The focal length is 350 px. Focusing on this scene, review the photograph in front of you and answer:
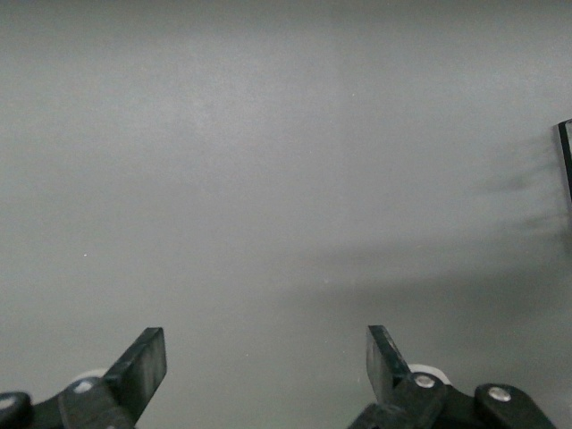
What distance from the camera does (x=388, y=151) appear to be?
528 millimetres

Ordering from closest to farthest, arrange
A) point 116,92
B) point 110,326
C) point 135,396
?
1. point 135,396
2. point 116,92
3. point 110,326

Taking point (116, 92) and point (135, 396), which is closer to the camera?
point (135, 396)

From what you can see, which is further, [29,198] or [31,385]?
[31,385]

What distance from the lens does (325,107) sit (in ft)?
1.704

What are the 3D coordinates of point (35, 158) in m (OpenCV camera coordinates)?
(-0.396, -0.093, 0.536)

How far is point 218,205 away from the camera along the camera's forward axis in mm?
544

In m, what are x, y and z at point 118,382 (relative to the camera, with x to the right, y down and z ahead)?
(-0.056, 0.054, 0.114)

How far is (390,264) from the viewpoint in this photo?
0.556 m

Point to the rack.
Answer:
(568,161)

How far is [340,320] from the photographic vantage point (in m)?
0.572

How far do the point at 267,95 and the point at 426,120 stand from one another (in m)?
0.243

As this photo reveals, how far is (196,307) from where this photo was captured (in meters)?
0.571

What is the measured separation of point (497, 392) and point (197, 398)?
0.605 m

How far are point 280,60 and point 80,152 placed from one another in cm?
33.8

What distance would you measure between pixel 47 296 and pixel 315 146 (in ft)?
1.657

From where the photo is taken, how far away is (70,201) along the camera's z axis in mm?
546

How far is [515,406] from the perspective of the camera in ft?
0.298
